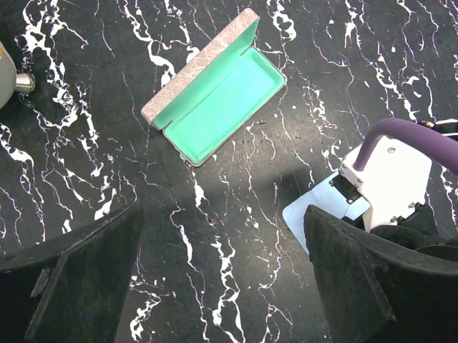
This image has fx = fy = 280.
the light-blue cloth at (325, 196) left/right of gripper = right
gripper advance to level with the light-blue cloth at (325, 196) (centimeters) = 13.2
